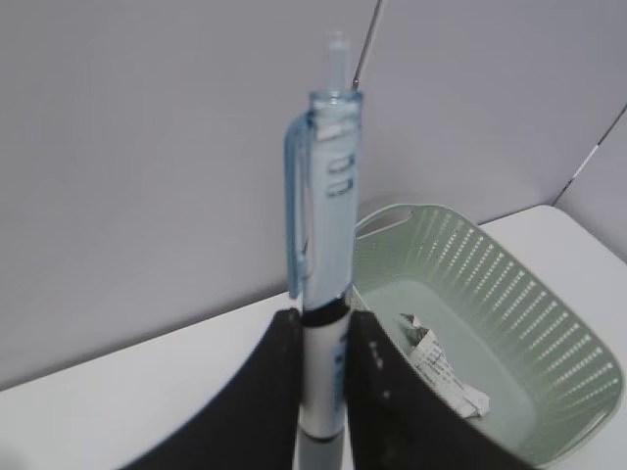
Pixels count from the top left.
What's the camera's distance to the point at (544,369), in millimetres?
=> 405 millimetres
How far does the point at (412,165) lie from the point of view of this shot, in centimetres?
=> 42.5 centimetres
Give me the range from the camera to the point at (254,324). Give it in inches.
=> 16.5 inches
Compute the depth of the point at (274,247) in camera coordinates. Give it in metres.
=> 0.411 metres
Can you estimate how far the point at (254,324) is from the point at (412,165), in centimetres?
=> 19.7 centimetres
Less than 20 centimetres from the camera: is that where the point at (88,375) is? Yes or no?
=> No
